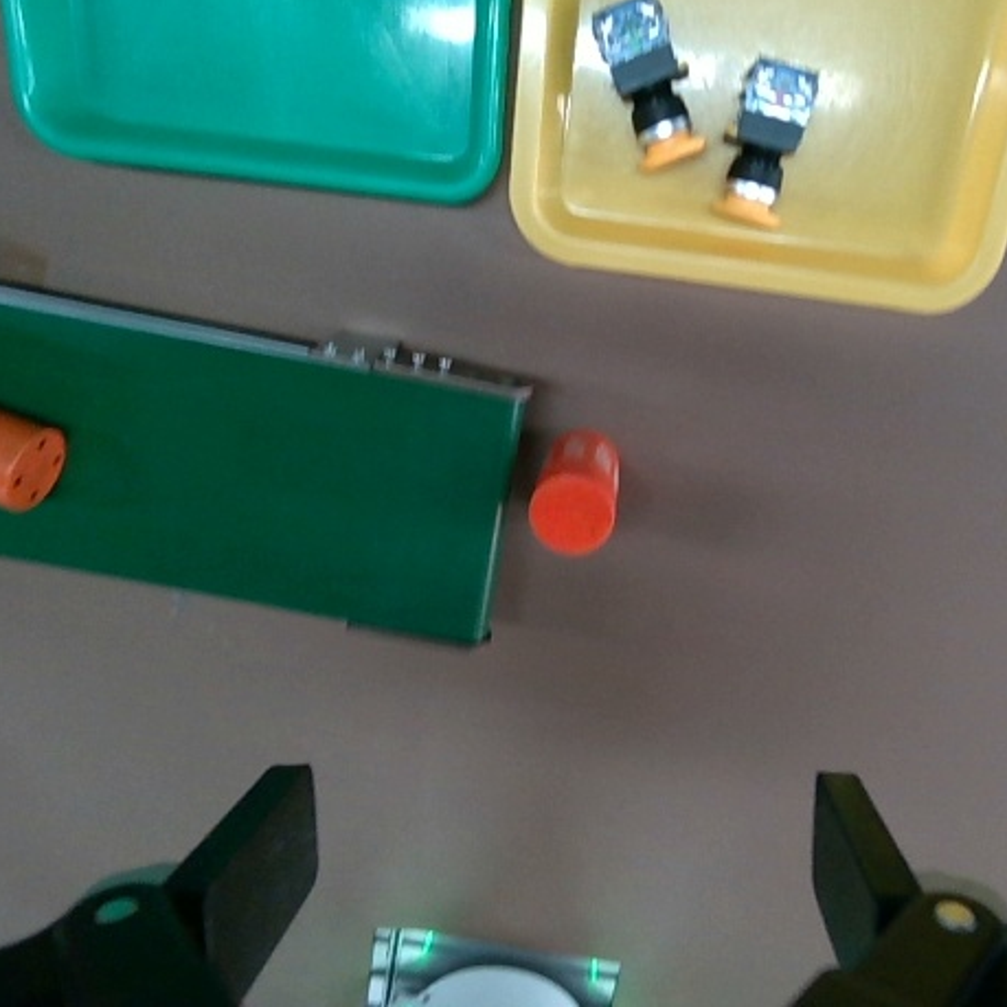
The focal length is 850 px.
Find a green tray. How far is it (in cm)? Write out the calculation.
Position in the image: (347, 73)
Edge pixels: (12, 78), (503, 78)
Apparent size = 503 - 12 = 491 px
True size ≈ 25.3 cm
Distance = focal length * true size / apparent size = 850 * 25.3 / 491 = 43.8 cm
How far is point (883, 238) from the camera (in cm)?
47.6
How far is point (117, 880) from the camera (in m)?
0.657
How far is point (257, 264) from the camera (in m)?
0.487
